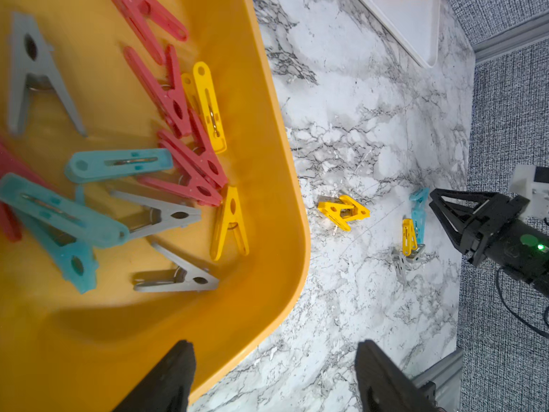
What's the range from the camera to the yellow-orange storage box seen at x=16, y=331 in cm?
10.8

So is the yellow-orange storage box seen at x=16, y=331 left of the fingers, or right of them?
left

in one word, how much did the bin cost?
unknown

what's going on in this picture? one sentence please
a yellow-orange bin holding red, teal, yellow and grey clothespins sits on a marble-patterned surface, with a few more pins outside it and a black robot gripper off to the right.

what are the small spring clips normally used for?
hanging laundry to dry

